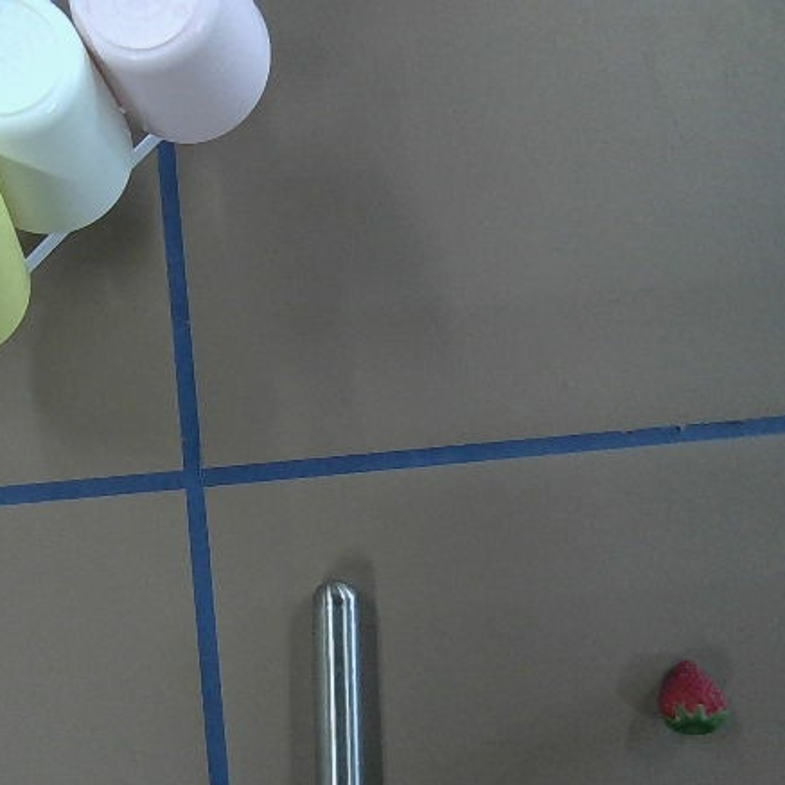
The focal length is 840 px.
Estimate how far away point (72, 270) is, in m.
0.448
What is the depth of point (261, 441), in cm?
44.4
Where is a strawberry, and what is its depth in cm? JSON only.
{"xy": [694, 705], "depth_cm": 41.6}
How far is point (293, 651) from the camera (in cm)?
43.4
